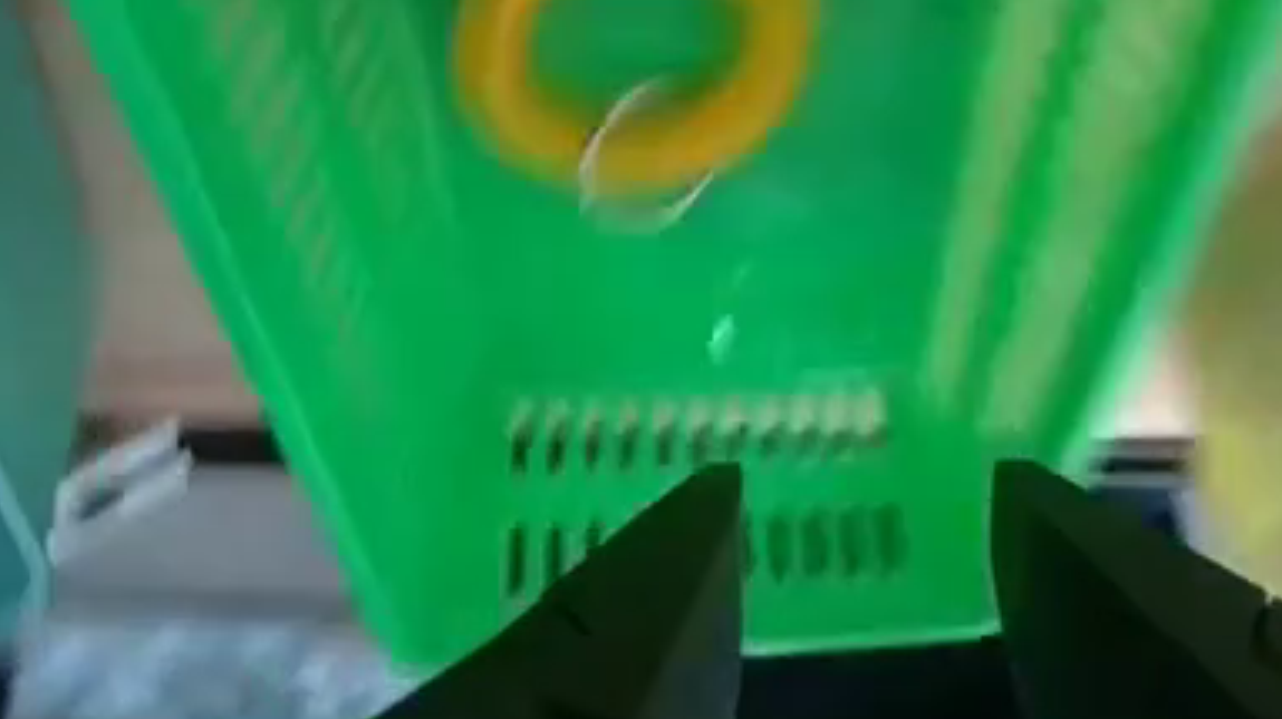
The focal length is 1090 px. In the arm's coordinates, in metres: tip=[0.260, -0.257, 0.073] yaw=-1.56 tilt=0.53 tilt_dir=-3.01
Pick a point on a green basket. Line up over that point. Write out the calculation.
Green basket: at (671, 202)
Where the gripper would land: (809, 47)
Error right in the image: about -0.022 m
Error up in the image: about -0.034 m
Image right, in the arm's axes = (cos(yaw), sin(yaw)) = (cos(-1.56), sin(-1.56)) = (0.011, -1.000)
Image up, in the arm's axes = (-sin(yaw), cos(yaw)) = (1.000, 0.011)
Move = error right * image right + error up * image up = -0.022 * (0.011, -1.000) + (-0.034) * (1.000, 0.011) = (-0.034, 0.022) m
Goal = tip + move = (0.260, -0.257) + (-0.034, 0.022) = (0.226, -0.235) m
Length of the move = sqrt((-0.034)^2 + 0.022^2) = 0.040 m
Lined up before the move (within 0.02 m)? 0.040 >= 0.02, so no
